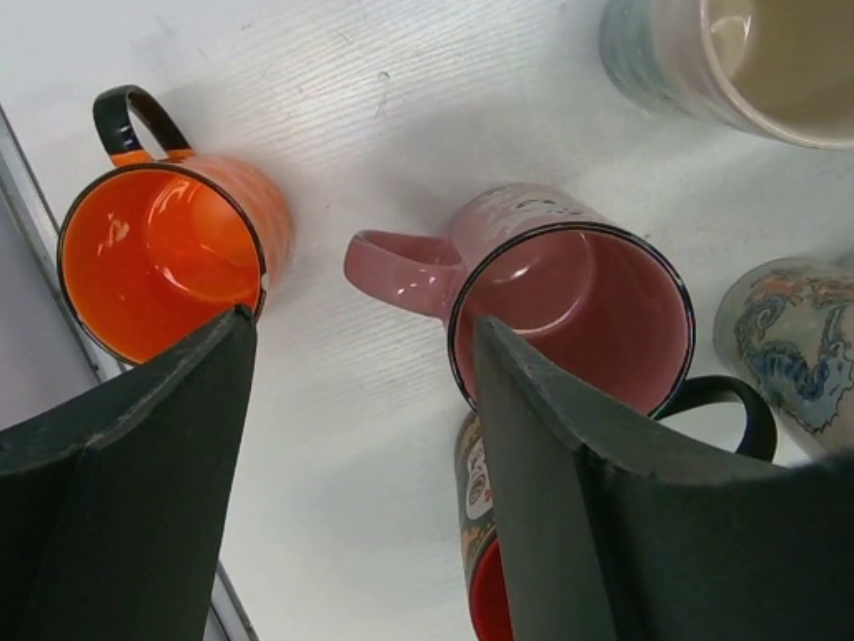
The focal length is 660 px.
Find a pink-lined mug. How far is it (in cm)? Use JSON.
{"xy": [508, 270], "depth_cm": 34.1}
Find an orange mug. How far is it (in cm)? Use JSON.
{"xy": [182, 237], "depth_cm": 34.6}
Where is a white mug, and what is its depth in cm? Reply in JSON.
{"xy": [819, 335], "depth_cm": 25.9}
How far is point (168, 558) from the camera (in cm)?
9.5
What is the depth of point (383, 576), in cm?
39.3
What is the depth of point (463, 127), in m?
0.332
